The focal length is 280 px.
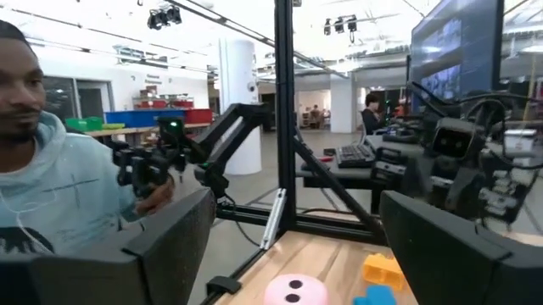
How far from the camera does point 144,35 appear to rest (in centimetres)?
490.0

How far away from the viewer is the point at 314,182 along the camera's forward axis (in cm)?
101.2

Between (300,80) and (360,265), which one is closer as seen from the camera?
(360,265)

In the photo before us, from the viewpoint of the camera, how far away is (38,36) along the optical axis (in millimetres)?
4290

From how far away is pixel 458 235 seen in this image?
0.07 meters

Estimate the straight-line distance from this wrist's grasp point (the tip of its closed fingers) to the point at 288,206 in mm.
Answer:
591

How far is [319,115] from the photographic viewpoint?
5240mm

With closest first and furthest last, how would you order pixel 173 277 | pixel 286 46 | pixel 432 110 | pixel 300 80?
pixel 173 277 → pixel 432 110 → pixel 286 46 → pixel 300 80

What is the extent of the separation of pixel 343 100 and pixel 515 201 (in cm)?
506.8

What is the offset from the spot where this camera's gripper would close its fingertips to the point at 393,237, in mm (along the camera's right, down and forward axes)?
(32, 11, -13)

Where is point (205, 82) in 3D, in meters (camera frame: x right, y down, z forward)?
(-1.280, -1.394, 5.364)

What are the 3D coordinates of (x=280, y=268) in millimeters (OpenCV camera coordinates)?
(17, 219, 530)

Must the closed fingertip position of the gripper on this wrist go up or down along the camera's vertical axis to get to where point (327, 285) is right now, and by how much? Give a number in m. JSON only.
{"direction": "down", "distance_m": 0.208}

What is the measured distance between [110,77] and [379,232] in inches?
216.70

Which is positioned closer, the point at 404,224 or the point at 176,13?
the point at 404,224

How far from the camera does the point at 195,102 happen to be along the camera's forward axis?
17.495ft

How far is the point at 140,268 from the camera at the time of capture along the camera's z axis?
59 mm

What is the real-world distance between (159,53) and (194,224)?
5.77 metres

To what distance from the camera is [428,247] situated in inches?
3.08

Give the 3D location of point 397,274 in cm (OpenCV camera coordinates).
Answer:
(20.7, 19.7, 45.1)

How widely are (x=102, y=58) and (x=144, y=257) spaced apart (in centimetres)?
584.5

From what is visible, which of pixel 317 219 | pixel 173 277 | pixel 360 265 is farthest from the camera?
pixel 317 219

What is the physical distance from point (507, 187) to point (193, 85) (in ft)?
17.94

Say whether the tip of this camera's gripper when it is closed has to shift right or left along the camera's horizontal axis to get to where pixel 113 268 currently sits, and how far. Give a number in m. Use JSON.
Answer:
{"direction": "left", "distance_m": 0.040}

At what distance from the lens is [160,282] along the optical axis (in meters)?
0.07

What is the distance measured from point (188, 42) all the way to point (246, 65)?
1.70 meters

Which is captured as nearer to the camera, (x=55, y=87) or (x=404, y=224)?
(x=404, y=224)
